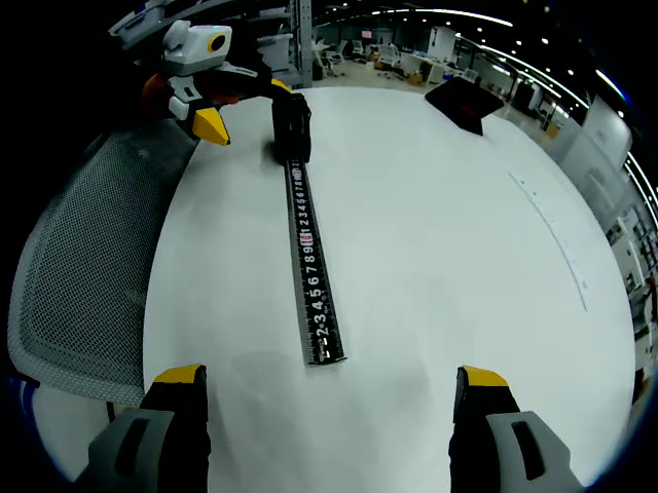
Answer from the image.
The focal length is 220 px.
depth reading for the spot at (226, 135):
149 mm.
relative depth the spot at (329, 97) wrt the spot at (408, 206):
181 mm.
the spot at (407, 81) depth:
2675 mm.
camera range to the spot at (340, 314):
158 mm.
